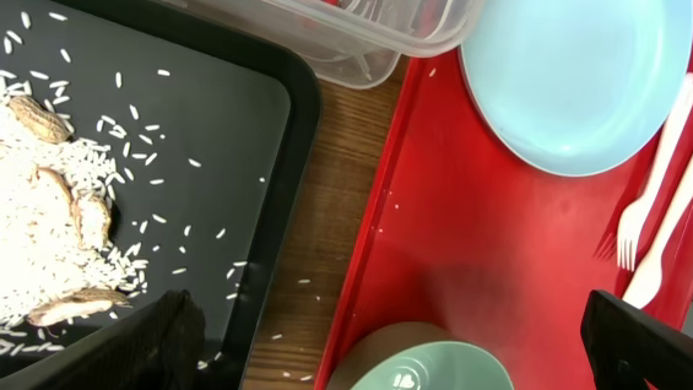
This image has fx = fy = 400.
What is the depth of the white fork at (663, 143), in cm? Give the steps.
Real size ≈ 15.6 cm
Edges: (619, 265), (688, 74)
Size in pixels = sqrt((688 - 619)^2 + (265 - 74)^2) = 203 px
Distance from the camera = focal length * real size / size in pixels = 400 * 15.6 / 203 = 30.7 cm
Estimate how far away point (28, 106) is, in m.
0.173
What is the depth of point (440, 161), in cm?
24.9
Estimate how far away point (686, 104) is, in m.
0.301
